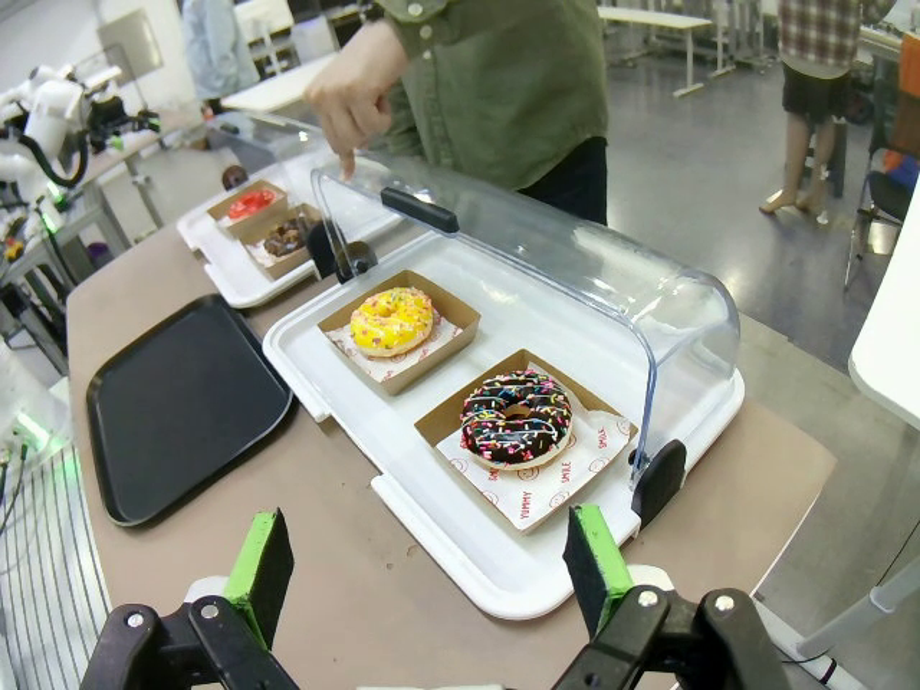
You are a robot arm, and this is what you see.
Input: Let's figure out how wide the yellow donut is.
A) 132 millimeters
B) 85 millimeters
C) 54 millimeters
Output: B
Input: Find the depth of the little brown cardboard tray at (410, 365).
A) 513 millimeters
B) 255 millimeters
Output: A
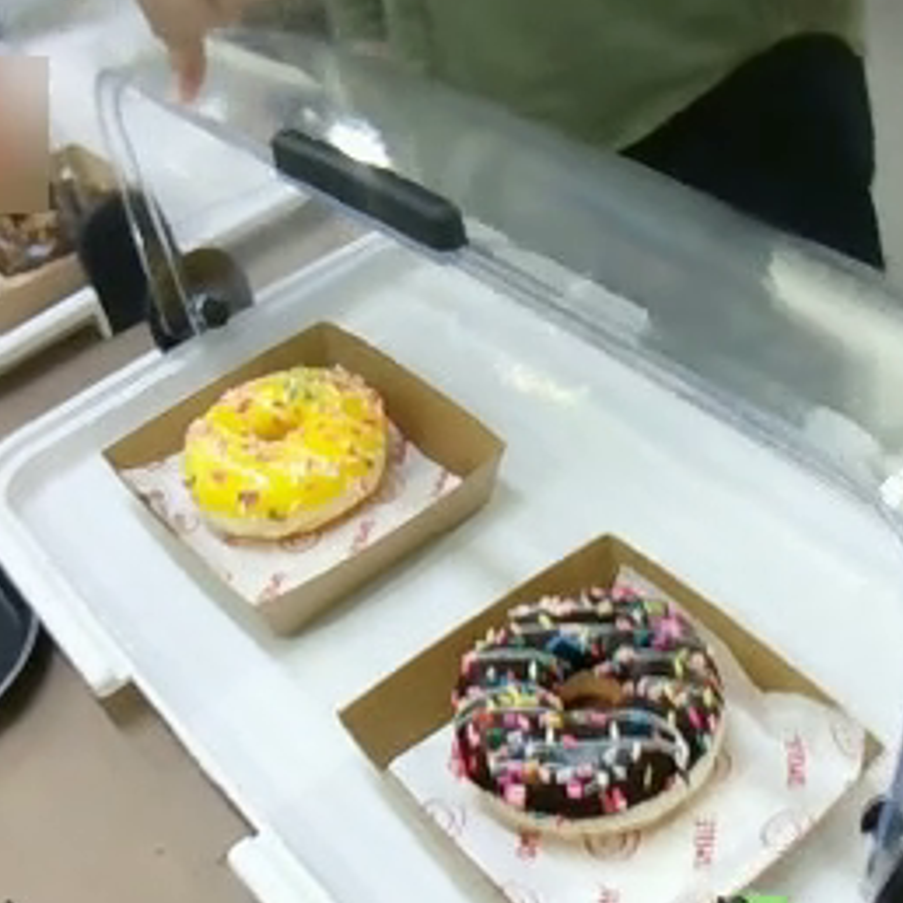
Input: Find the depth of the yellow donut.
A) 524 millimeters
B) 909 millimeters
Output: A
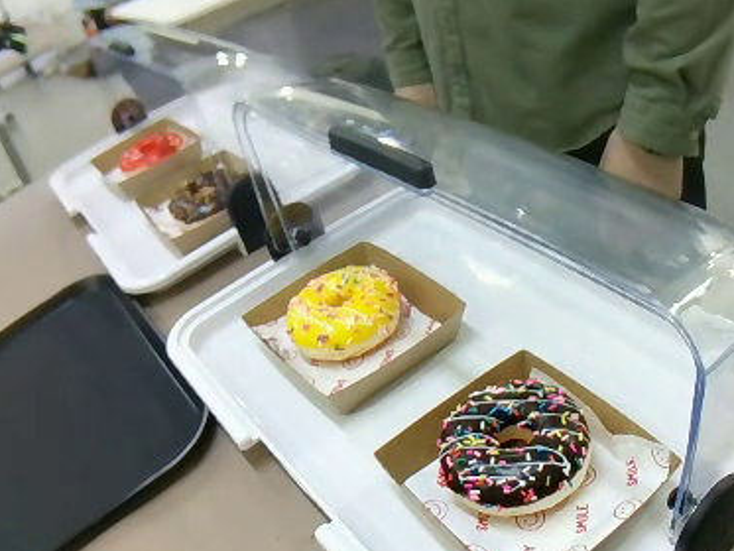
Input: Find the depth of the yellow donut.
A) 855 millimeters
B) 518 millimeters
Output: B
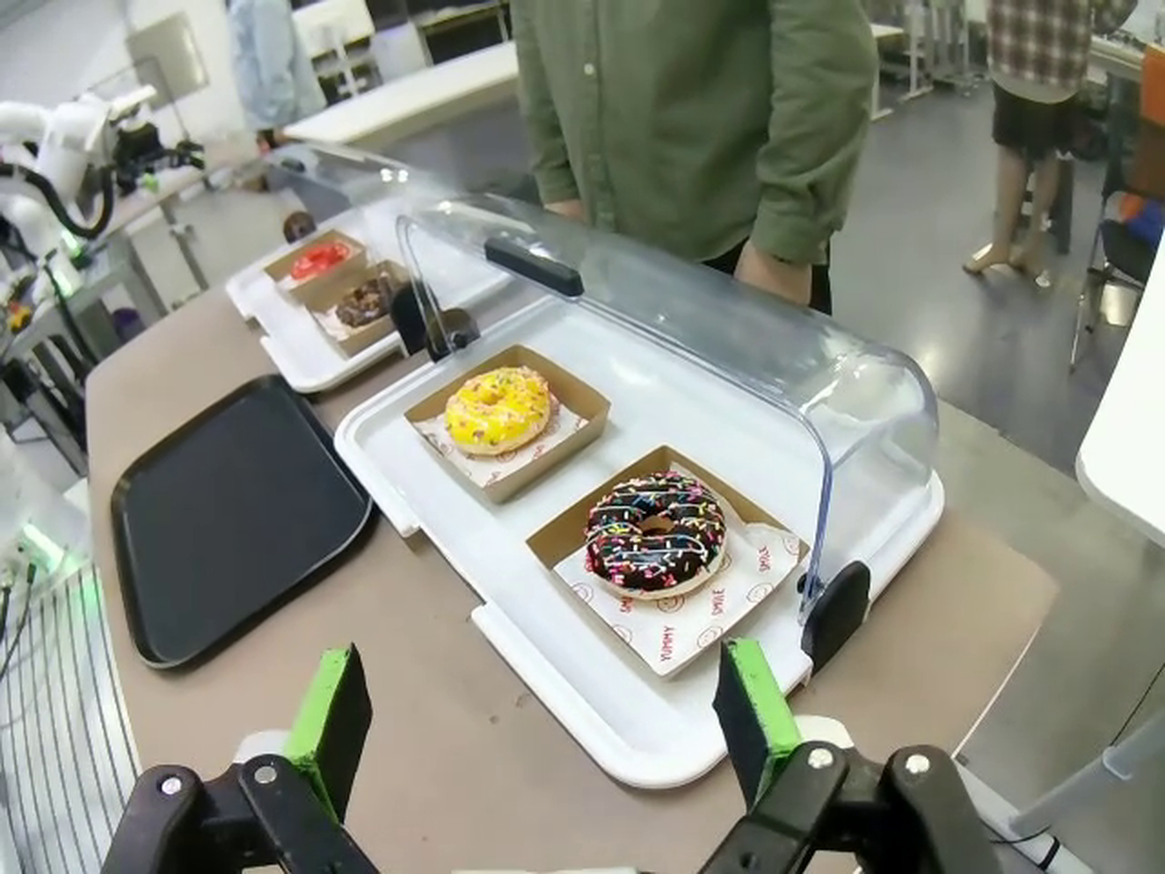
Input: Find the depth of the little brown cardboard tray at (576, 426).
A) 216 millimeters
B) 342 millimeters
C) 542 millimeters
D) 860 millimeters
Output: C
